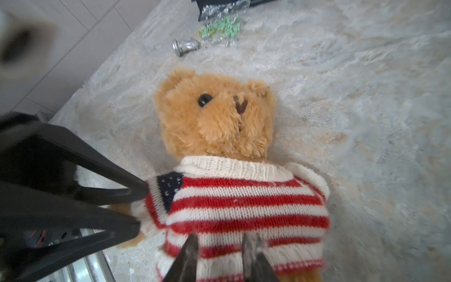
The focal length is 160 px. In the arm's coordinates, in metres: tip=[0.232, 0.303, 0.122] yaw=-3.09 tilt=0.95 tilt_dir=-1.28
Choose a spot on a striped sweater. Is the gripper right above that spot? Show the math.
Striped sweater: pixel (243, 205)
Spot straight below the gripper: (221, 241)
Error right in the picture: about 0.015 m
Error up in the picture: about 0.022 m
Picture right, in the arm's axes = (cos(yaw), sin(yaw)) = (cos(-3.09), sin(-3.09)) = (-0.999, -0.052)
Picture up, in the arm's axes = (-sin(yaw), cos(yaw)) = (0.052, -0.999)
Move = error right * picture right + error up * picture up = 0.015 * (-0.999, -0.052) + 0.022 * (0.052, -0.999) = (-0.014, -0.023) m
Target = tip + move = (0.232, 0.303) + (-0.014, -0.023) = (0.218, 0.280) m
Length of the move = sqrt((-0.014)^2 + (-0.023)^2) = 0.027 m
Lined up (within 0.02 m)? 0.027 >= 0.02, so no
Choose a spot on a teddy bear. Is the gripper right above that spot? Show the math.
Teddy bear: pixel (214, 116)
Spot straight below the gripper: (221, 241)
Error right in the picture: about -0.003 m
Error up in the picture: about 0.087 m
Picture right, in the arm's axes = (cos(yaw), sin(yaw)) = (cos(-3.09), sin(-3.09)) = (-0.999, -0.052)
Picture up, in the arm's axes = (-sin(yaw), cos(yaw)) = (0.052, -0.999)
Move = error right * picture right + error up * picture up = -0.003 * (-0.999, -0.052) + 0.087 * (0.052, -0.999) = (0.008, -0.087) m
Target = tip + move = (0.232, 0.303) + (0.008, -0.087) = (0.240, 0.216) m
Length of the move = sqrt(0.008^2 + (-0.087)^2) = 0.087 m
Lined up (within 0.02 m)? 0.087 >= 0.02, so no
